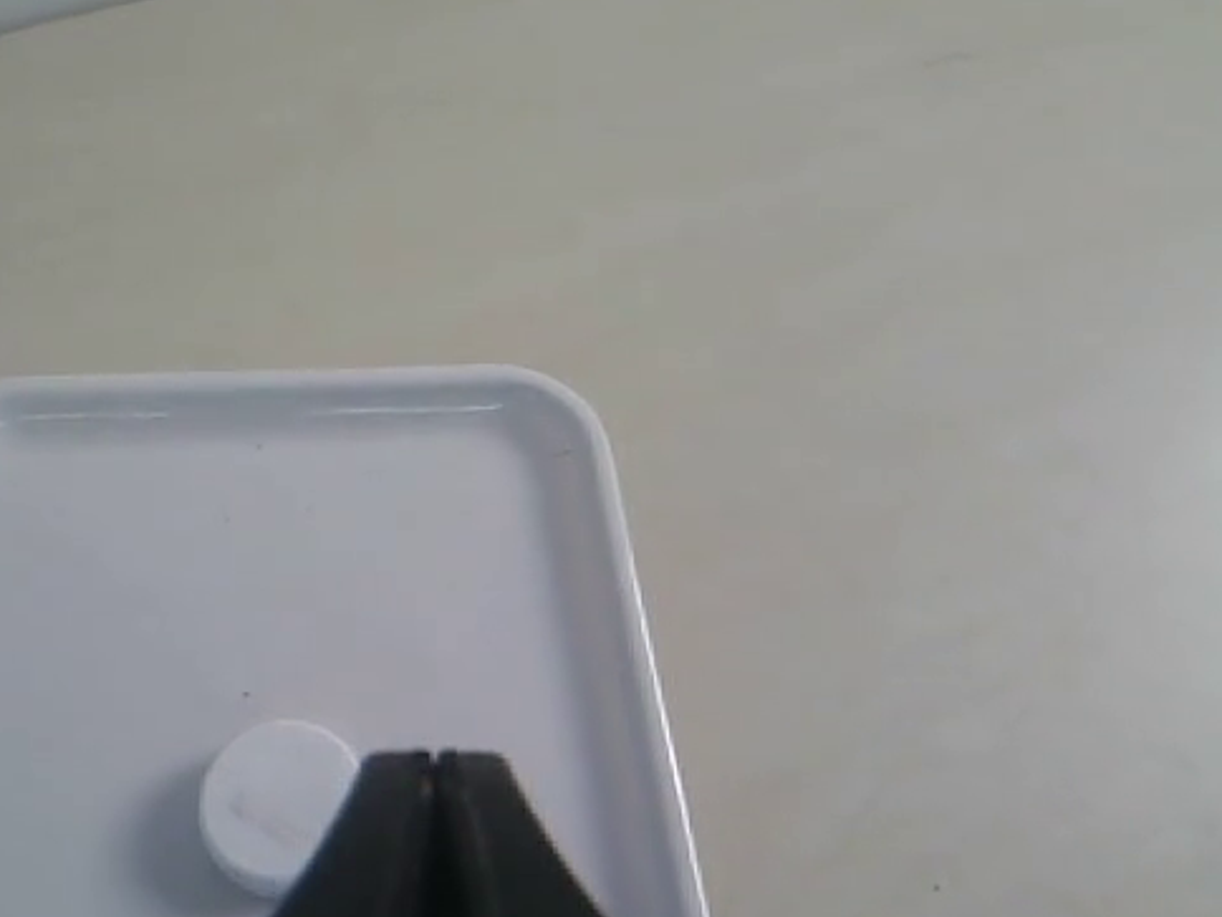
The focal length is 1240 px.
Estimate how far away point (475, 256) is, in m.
0.423
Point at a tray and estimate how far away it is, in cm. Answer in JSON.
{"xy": [135, 544], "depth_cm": 35.7}
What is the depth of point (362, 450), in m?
0.381
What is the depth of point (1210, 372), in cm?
38.4
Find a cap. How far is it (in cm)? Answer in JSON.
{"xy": [258, 804], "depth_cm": 30.8}
